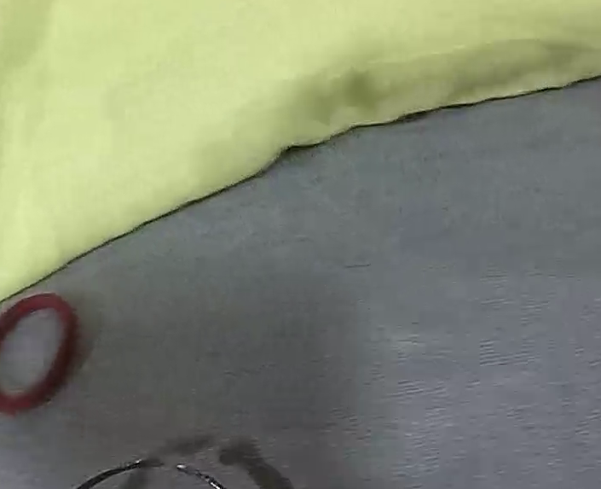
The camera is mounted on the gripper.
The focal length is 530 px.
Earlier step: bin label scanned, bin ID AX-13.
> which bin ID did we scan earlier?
AX-13
> For this image, determine the depth of the point near [164, 20].
~188 mm
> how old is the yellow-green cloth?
Can't tell from the photo.
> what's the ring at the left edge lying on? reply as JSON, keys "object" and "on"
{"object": "ring at left edge", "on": "grey fabric"}
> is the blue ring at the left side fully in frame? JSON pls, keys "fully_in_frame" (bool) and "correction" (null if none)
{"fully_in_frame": false, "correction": "the ring at the left is red, not blue"}
